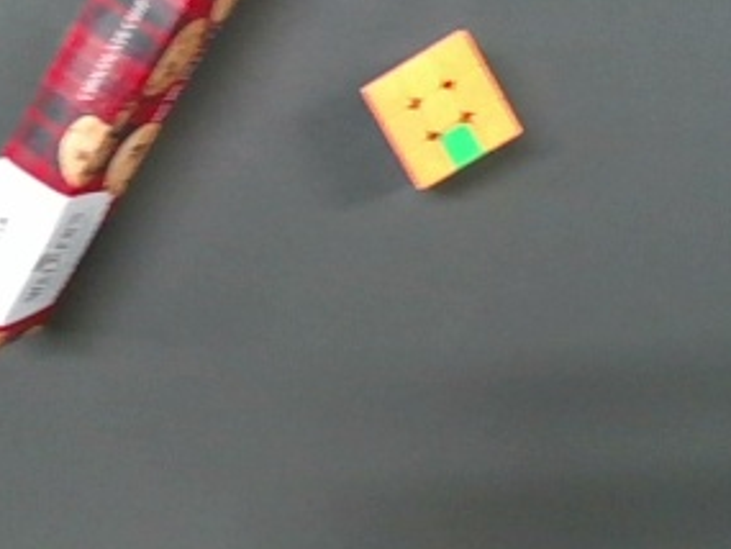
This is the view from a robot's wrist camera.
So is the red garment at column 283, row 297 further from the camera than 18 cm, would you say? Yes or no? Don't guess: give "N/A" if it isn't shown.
N/A
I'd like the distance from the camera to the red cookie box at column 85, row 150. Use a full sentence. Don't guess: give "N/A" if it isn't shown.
The red cookie box at column 85, row 150 appears at a camera distance of 45.4 cm.
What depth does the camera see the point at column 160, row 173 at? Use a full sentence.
The z-distance from the camera to the point at column 160, row 173 is 54.0 cm.
